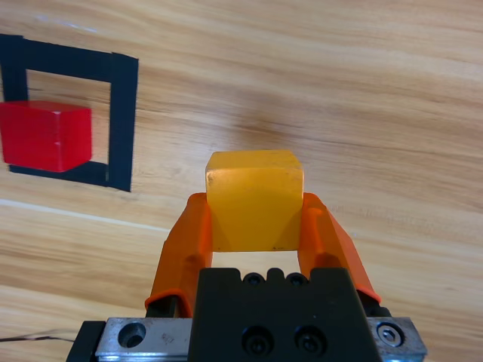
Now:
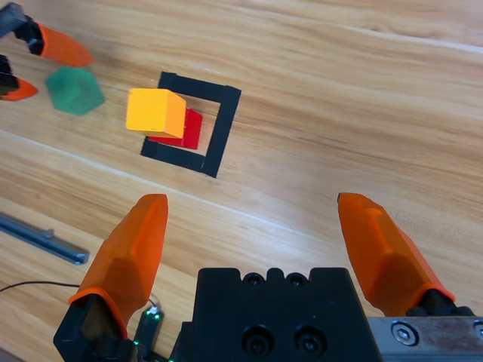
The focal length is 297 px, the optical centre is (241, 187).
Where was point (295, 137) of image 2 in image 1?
[231, 125]
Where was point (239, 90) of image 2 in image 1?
[135, 60]
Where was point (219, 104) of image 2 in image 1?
[108, 84]
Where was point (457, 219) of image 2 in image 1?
[437, 207]
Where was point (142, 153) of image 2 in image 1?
[11, 169]
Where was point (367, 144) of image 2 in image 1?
[330, 126]
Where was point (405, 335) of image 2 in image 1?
on the gripper
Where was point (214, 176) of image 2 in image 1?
[128, 189]
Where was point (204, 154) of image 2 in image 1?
[105, 161]
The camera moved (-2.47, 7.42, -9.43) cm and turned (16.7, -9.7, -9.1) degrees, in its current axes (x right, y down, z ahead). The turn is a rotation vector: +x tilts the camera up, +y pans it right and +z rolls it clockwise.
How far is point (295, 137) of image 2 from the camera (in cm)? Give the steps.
In image 1: (231, 125)
Lens distortion: small
Corrected for the turn = (231, 125) rotated by (-16.7, 9.7, 9.1) degrees = (284, 215)
Disparity in y = 215 − 137 = 78 px
Pixels from centre = 215 − 187 = 28 px
Depth = (focal length × move down − pixels from centre × move ahead) ÷ disparity = (297 × 7.42 − 28 × (-9.43)) ÷ 78 = (2203.74 − (-264.04)) ÷ 78 = 2467.78 ÷ 78 = 31.6 cm
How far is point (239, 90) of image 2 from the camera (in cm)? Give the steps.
In image 1: (135, 60)
Lens distortion: small
Corrected for the turn = (135, 60) rotated by (-16.7, 9.7, 9.1) degrees = (207, 147)
Disparity in y = 147 − 90 = 57 px
Pixels from centre = 147 − 187 = -40 px
Depth = (focal length × move down − pixels from centre × move ahead) ÷ disparity = (297 × 7.42 − (-40) × (-9.43)) ÷ 57 = (2203.74 − 377.2) ÷ 57 = 1826.54 ÷ 57 = 32.0 cm
